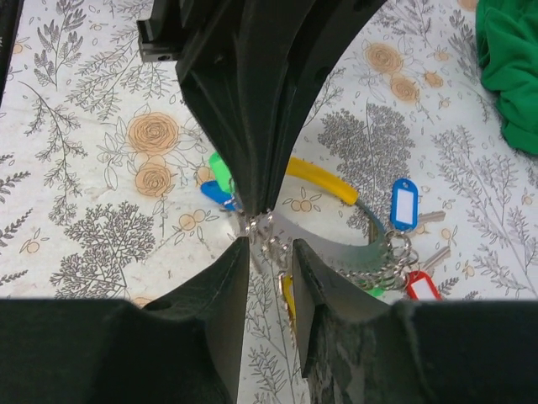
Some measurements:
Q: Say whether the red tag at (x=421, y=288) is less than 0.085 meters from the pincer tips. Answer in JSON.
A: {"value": false}
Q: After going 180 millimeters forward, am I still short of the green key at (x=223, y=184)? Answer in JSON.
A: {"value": false}
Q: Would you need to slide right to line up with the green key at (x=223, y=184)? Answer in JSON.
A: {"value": false}
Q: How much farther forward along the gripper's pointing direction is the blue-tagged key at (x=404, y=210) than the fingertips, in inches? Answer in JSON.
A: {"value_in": 3.4}
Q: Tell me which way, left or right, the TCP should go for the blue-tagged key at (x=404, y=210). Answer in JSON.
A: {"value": "right"}
